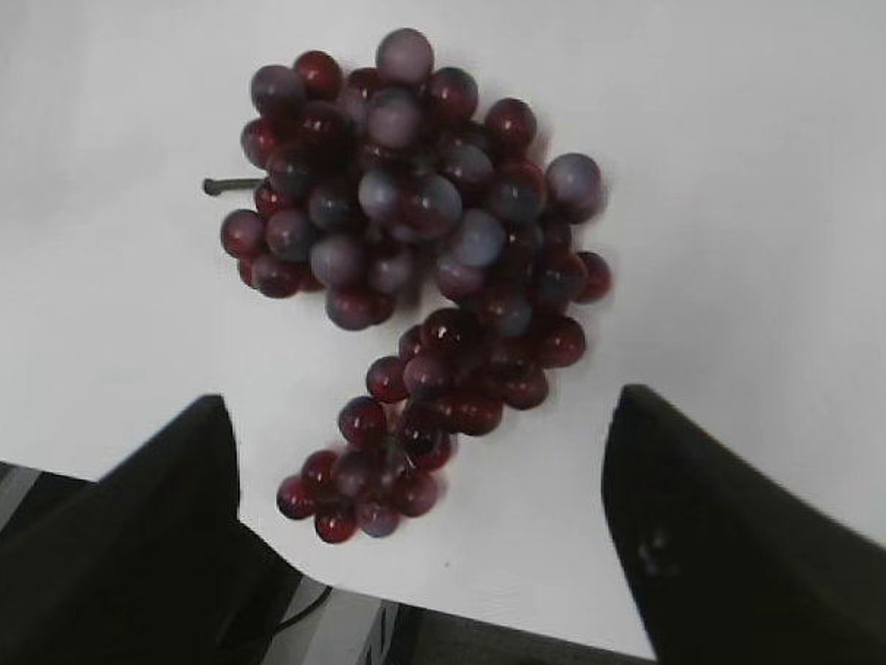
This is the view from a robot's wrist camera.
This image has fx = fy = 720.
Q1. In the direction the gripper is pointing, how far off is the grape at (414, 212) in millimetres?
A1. About 109mm.

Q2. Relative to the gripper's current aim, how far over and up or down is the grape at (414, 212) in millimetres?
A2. Left by 1mm / up by 8mm.

